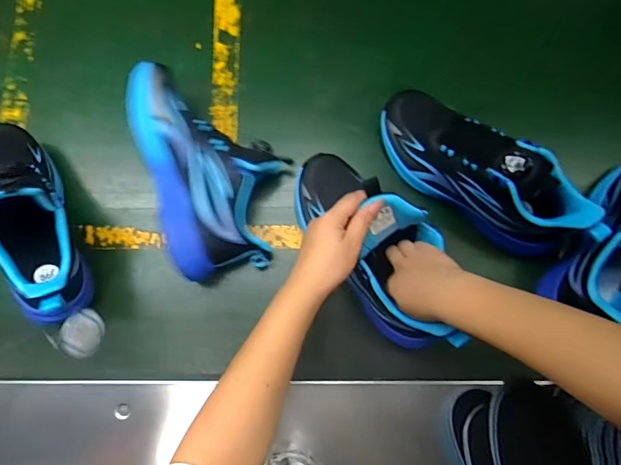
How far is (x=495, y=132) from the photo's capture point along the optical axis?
49.6cm

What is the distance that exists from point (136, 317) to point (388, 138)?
40.1cm

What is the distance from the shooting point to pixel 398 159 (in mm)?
559

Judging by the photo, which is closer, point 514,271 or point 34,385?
point 34,385

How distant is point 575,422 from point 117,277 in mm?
547

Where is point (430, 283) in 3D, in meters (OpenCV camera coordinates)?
(0.115, 0.049, 0.414)

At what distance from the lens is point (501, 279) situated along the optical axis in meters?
0.665

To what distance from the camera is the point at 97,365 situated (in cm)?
52.5

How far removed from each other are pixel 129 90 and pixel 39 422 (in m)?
0.407

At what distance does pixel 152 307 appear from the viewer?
1.779 feet

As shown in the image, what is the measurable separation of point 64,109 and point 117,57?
0.107 meters

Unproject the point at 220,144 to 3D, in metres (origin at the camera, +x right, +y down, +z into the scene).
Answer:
(-0.106, -0.103, 0.494)

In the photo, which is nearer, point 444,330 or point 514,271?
point 444,330

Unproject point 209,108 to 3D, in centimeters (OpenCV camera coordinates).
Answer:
(-14.2, -17.4, 58.8)

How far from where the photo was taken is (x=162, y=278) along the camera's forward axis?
21.58 inches

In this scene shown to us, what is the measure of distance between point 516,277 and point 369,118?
0.312 metres

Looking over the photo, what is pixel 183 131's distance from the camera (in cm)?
48.8

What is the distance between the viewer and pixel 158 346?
1.773 ft

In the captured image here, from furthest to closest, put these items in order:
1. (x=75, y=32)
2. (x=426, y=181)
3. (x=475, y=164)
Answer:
1. (x=75, y=32)
2. (x=426, y=181)
3. (x=475, y=164)

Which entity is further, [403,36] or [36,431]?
[403,36]

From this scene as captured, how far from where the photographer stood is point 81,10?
2.018 ft

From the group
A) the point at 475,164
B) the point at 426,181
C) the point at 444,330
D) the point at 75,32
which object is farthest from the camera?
the point at 75,32

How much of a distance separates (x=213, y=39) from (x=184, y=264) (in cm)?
34.7
